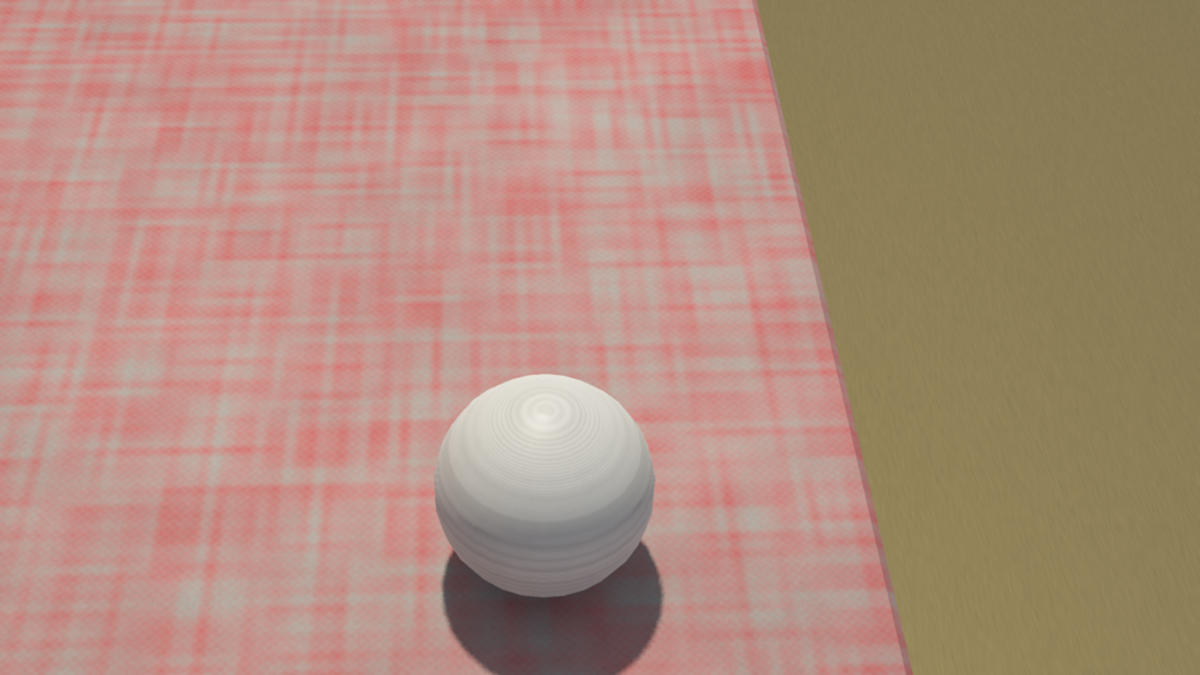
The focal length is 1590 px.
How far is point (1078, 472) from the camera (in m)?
1.17
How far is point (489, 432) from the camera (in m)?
0.29
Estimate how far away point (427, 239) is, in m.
0.39
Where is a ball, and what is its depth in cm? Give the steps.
Pixel: (544, 486)
Opposite edges: (544, 374), (544, 596)
Apparent span = 596 − 374 = 222 px
Real span ≈ 4.2 cm
Depth = focal length × real span / apparent span = 1590 × 4.2 / 222 = 30.1 cm
